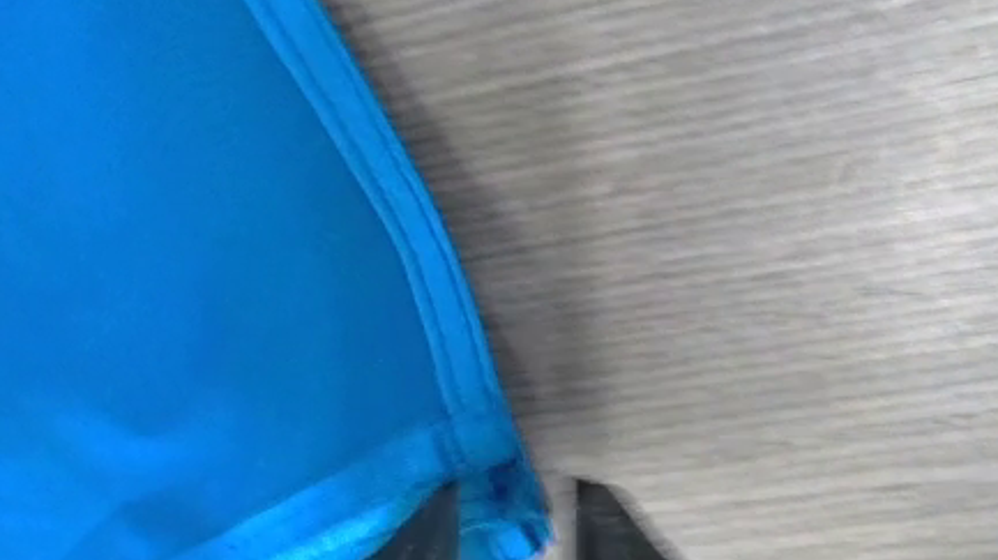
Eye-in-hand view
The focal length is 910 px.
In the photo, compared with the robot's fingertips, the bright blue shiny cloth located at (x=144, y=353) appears higher.
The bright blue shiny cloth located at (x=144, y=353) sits 7.3 cm from the gripper's fingertips.
